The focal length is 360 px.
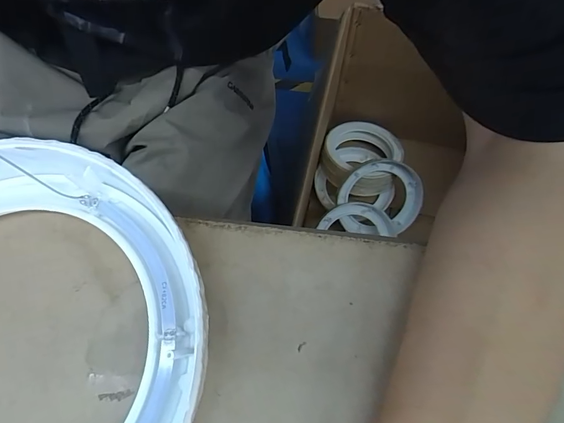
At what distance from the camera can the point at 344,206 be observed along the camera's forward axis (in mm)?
901

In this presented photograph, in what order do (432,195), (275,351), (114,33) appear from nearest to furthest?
(275,351) → (114,33) → (432,195)

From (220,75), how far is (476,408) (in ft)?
1.096

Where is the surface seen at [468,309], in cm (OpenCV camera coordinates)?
(8.6, 4.5, 16.5)

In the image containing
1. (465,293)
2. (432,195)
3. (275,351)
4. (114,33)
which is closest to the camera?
(465,293)

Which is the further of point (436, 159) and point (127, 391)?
point (436, 159)

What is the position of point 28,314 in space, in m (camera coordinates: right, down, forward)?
(-0.141, 0.058, 0.199)

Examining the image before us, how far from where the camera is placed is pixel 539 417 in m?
0.139

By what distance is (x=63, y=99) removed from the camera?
34.6cm

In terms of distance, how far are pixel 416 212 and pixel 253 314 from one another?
32.62 inches

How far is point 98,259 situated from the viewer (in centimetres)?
20.6

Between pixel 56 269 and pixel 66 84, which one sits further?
pixel 66 84

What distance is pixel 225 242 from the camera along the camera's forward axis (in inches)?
8.30

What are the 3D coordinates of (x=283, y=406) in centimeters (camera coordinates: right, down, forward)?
(0.1, 9.9, 18.2)

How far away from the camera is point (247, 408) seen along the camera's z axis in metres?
0.181

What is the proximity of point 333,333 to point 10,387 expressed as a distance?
17.3cm

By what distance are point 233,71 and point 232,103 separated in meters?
0.031

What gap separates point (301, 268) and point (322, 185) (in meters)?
0.836

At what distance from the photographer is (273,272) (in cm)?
20.4

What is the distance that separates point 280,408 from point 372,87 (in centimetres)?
90.4

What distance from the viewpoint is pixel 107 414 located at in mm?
183

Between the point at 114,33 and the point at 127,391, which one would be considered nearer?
the point at 127,391

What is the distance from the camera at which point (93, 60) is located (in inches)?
13.84
